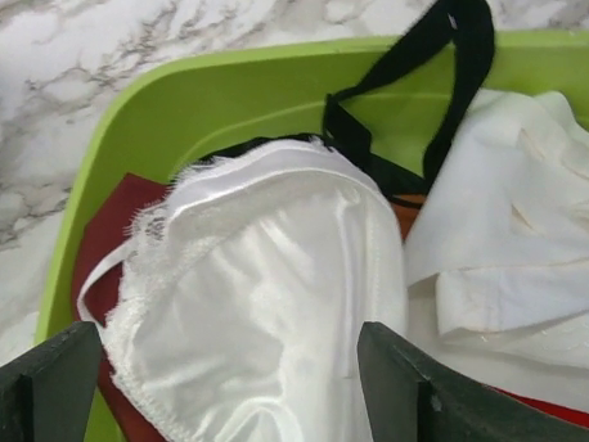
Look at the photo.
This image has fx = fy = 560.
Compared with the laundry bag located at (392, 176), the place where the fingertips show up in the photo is lower.
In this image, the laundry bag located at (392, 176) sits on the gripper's right.
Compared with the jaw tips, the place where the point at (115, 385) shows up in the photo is lower.
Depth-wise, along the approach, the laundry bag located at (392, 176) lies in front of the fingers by 16.3 centimetres.
